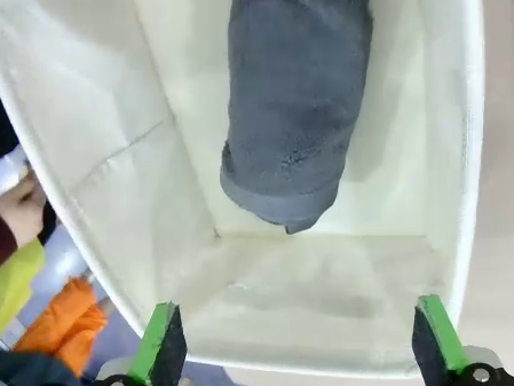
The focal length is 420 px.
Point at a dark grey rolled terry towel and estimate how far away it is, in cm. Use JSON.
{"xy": [299, 63], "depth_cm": 20.2}
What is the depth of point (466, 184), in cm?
16.0
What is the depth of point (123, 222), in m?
0.264
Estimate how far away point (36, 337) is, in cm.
129.8
